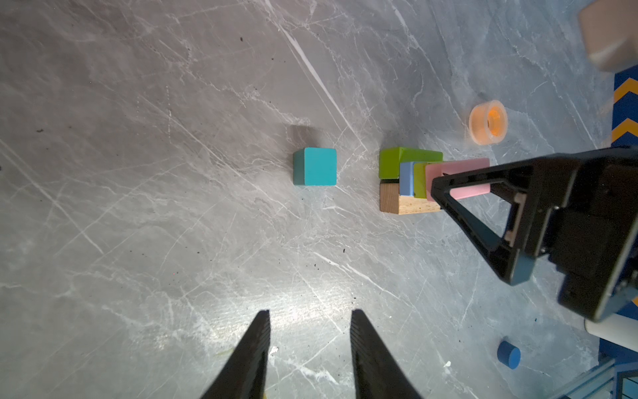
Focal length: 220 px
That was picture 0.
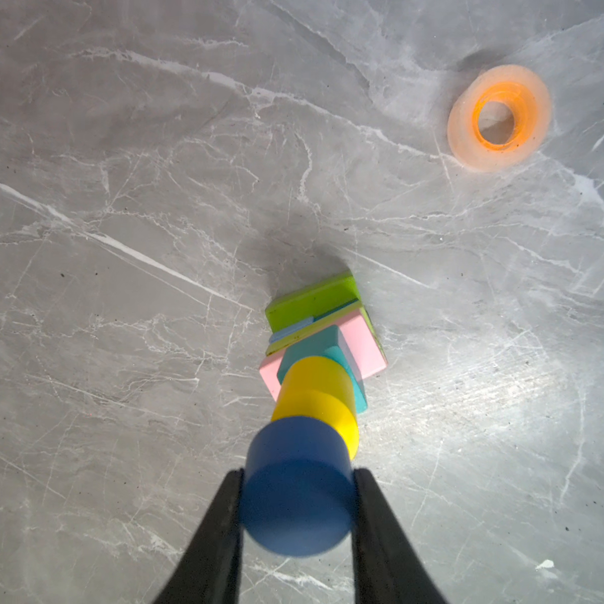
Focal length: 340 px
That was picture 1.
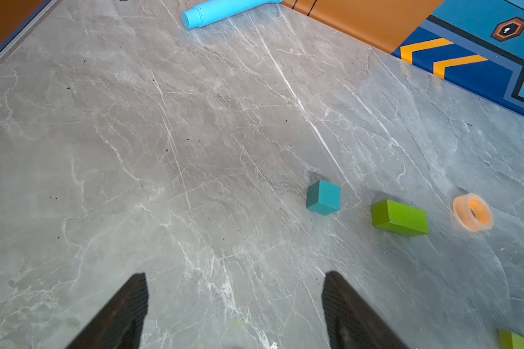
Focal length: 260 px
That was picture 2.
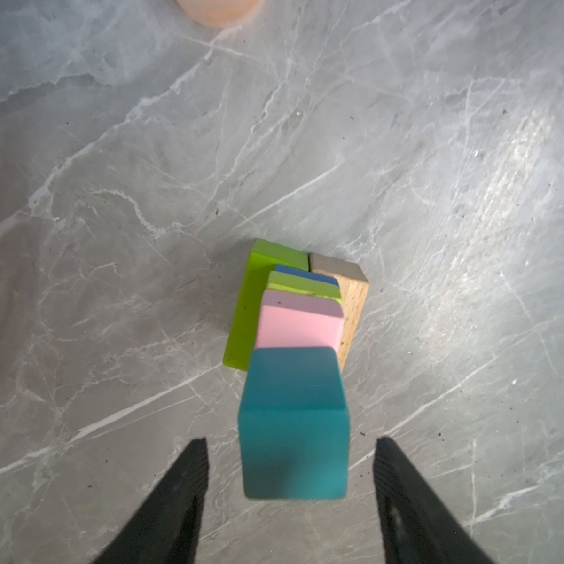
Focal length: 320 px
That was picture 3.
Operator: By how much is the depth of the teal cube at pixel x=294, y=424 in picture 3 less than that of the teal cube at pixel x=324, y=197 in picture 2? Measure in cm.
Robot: 22.8
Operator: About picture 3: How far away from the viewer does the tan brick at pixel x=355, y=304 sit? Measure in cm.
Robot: 15.6
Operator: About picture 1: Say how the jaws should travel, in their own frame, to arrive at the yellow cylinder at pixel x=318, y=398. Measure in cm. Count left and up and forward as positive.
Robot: (-0.8, 1.3, 2.1)
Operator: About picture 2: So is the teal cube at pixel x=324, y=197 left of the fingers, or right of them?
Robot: right
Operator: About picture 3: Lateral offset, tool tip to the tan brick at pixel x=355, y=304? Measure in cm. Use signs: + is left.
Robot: -3.3
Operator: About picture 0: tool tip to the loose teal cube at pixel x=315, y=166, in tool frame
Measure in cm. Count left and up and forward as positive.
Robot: (-0.6, 2.5, 11.5)
